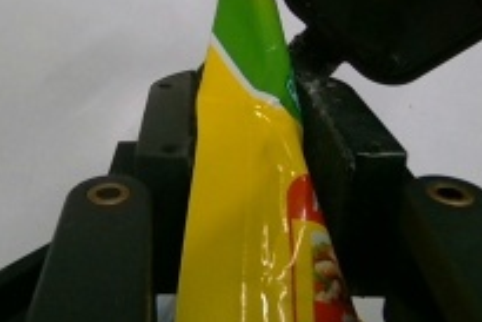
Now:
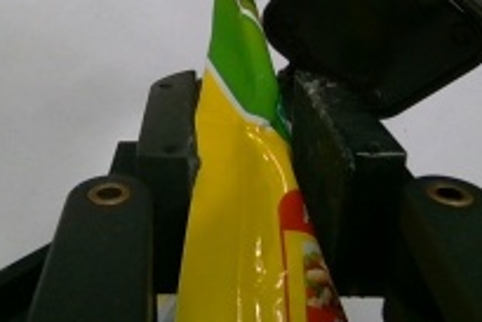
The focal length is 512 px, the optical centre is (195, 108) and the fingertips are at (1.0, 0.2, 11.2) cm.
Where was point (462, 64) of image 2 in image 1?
out of view
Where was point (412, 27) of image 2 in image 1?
out of view
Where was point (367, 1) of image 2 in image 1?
out of view
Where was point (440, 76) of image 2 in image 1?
[460, 40]
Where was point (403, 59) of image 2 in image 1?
[423, 23]
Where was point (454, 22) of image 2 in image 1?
out of view
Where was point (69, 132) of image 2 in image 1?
[75, 99]
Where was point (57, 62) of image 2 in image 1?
[63, 26]
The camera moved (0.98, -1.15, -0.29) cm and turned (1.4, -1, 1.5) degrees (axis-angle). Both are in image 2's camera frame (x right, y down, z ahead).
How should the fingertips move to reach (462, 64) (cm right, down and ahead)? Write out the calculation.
In image 1: out of view, so can't triangulate
Depth by eye ≈ 18.7 cm
Right of the camera = (x − centre x) × depth / focal length = (462 − 195) × 18.7 / 512 = 9.8 cm
Down from the camera = (y − centre y) × depth / focal length = (64 − 108) × 18.7 / 512 = -1.6 cm
From the fingertips = (right, down, depth) − fingertips = (9.8, -1.6, 18.7) − (1.0, 0.2, 11.2) = (8.8, -1.8, 7.5) cm
Is that point where the fingertips would close? no
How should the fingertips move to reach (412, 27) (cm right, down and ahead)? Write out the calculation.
In image 1: out of view, so can't triangulate
Depth by eye ≈ 18.9 cm
Right of the camera = (x − centre x) × depth / focal length = (412 − 195) × 18.9 / 512 = 8.0 cm
Down from the camera = (y − centre y) × depth / focal length = (27 − 108) × 18.9 / 512 = -3.0 cm
From the fingertips = (right, down, depth) − fingertips = (8.0, -3.0, 18.9) − (1.0, 0.2, 11.2) = (7.0, -3.2, 7.7) cm
Is that point where the fingertips would close? no
